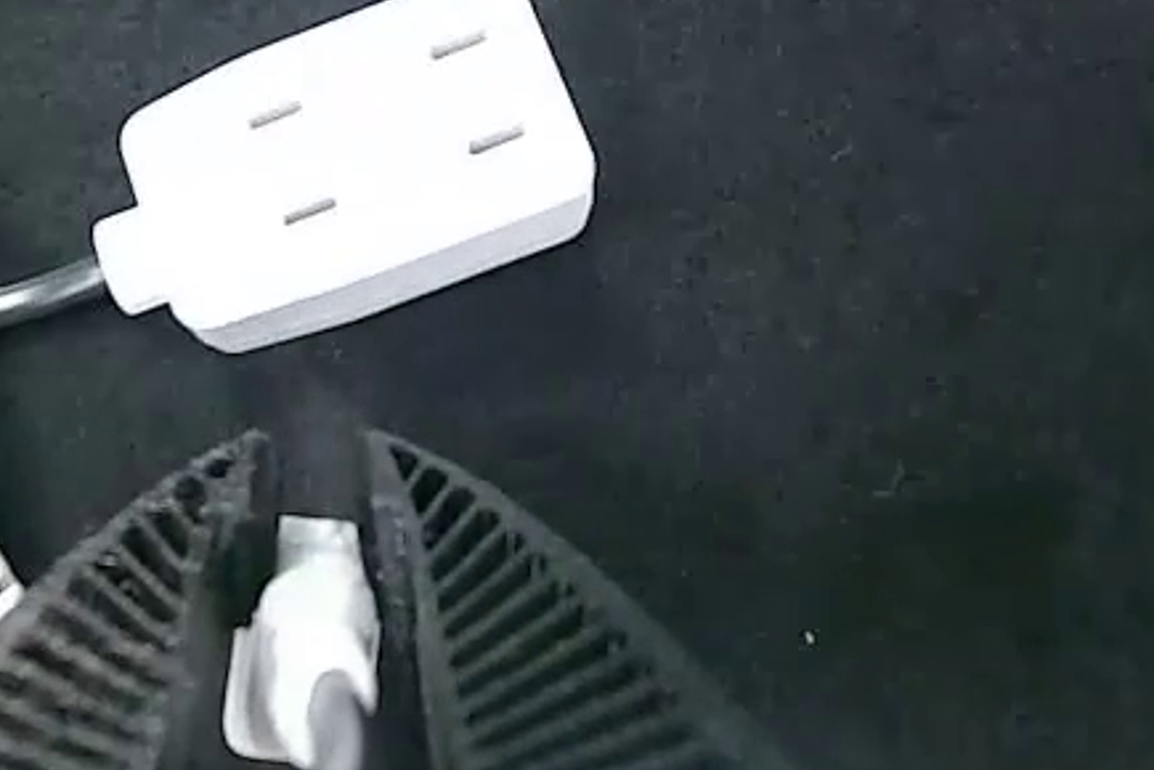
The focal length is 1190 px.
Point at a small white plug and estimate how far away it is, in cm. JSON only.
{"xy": [298, 630], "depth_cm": 11.9}
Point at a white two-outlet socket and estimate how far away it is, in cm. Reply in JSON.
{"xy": [356, 165], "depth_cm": 14.0}
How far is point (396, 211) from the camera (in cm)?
13.9
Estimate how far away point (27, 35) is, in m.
0.161
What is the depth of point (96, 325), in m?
0.152
